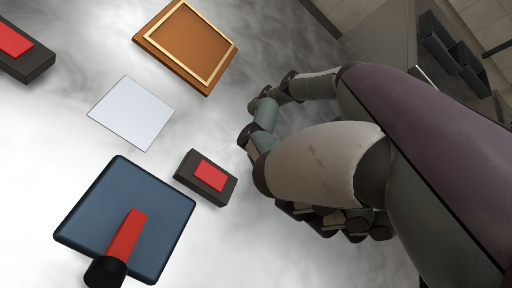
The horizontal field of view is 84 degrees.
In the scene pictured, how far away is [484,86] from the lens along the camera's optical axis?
1.60 meters

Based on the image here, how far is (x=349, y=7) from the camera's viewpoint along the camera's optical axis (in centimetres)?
273.3

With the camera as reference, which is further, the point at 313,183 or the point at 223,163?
the point at 223,163

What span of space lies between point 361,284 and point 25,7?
71.9 cm

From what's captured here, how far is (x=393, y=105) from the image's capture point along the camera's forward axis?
0.09 m

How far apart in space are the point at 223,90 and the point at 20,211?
0.35m

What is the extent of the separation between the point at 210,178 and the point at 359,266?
37.7 cm

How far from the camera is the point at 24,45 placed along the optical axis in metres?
0.34

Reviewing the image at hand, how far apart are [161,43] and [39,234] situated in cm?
32.6

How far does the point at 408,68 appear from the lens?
4.166 ft

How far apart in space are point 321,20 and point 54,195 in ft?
9.51

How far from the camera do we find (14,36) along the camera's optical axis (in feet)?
1.10

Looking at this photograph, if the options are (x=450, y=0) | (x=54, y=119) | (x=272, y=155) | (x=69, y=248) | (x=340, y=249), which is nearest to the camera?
(x=272, y=155)

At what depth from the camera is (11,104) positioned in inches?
13.19

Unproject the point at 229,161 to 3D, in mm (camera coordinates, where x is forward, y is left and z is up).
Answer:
(486, 45, -30)

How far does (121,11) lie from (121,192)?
0.30 metres

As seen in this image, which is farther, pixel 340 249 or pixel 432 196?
pixel 340 249

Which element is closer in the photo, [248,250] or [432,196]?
[432,196]

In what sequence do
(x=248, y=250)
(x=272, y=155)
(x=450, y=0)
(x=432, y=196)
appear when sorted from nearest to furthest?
(x=432, y=196)
(x=272, y=155)
(x=248, y=250)
(x=450, y=0)

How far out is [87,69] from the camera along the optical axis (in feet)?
1.32

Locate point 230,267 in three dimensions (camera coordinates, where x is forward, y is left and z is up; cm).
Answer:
(42.0, 3.8, -18.2)

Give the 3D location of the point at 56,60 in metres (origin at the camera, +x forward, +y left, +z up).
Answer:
(0.381, 0.268, 0.112)

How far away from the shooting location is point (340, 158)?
84 millimetres
